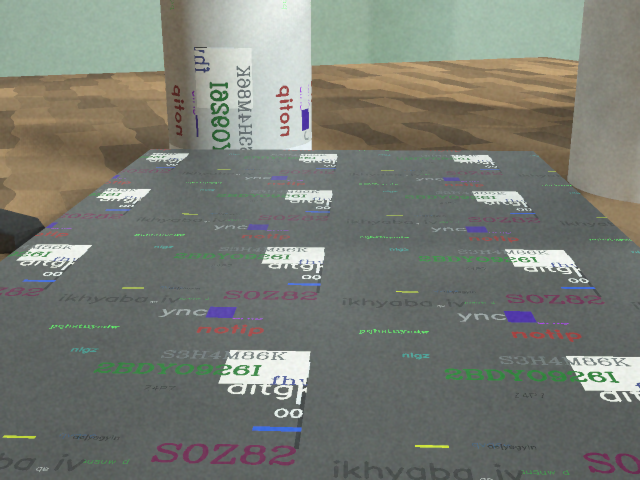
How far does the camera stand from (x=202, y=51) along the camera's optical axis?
0.910ft

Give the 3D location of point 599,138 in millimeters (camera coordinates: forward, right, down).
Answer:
(279, 101, -37)

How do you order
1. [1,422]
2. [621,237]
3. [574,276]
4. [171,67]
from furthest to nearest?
[171,67] → [621,237] → [574,276] → [1,422]

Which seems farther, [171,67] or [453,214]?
[171,67]

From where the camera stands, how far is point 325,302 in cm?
14.1

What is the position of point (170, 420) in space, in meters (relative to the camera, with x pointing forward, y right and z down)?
(0.102, -0.020, 0.024)

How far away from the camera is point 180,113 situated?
0.291 metres

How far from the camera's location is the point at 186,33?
0.278 meters

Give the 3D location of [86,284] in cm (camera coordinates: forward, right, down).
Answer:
(15.1, -4.5, 0.9)

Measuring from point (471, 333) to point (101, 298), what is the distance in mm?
68

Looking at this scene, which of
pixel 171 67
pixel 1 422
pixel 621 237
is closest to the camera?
pixel 1 422

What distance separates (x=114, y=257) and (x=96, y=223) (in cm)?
2.8

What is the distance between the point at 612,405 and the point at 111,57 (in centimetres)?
350.9

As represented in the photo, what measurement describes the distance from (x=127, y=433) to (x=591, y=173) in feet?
0.753

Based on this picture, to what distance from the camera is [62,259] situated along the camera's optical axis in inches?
6.49

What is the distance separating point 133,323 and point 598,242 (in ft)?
0.343

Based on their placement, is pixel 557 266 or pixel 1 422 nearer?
pixel 1 422

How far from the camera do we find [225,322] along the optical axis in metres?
0.133

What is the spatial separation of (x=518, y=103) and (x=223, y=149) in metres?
0.299

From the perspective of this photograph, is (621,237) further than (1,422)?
Yes

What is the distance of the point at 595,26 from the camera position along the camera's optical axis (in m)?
0.275

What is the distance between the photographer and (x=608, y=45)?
0.885 feet

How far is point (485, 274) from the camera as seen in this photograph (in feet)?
0.509
